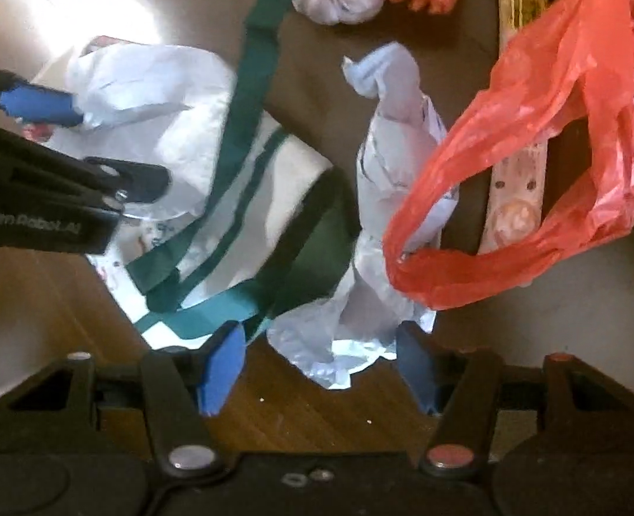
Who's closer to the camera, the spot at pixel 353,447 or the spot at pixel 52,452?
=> Of the spot at pixel 353,447 and the spot at pixel 52,452, the camera is closer to the spot at pixel 52,452.
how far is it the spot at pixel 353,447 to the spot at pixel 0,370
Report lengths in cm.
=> A string stretched from the spot at pixel 353,447 to the spot at pixel 0,370 would measure 31.3 cm.
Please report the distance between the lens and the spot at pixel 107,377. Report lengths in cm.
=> The spot at pixel 107,377 sits 8.5 cm from the camera.
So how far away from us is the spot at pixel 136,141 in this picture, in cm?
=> The image puts the spot at pixel 136,141 at a depth of 19.2 cm.
